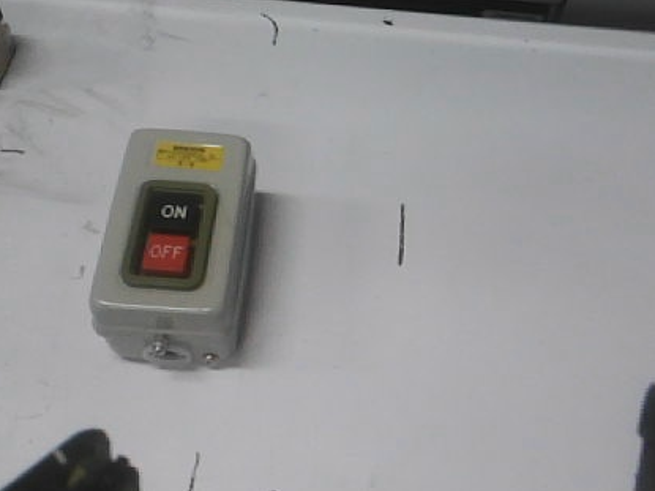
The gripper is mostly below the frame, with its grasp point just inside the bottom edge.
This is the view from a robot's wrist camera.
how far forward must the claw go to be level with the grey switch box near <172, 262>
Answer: Estimated 20.0 centimetres.
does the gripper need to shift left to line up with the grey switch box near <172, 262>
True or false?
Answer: True.
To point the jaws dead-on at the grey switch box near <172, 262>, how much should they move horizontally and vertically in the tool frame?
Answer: It's 8.4 centimetres left and 3.9 centimetres down in the gripper's frame.
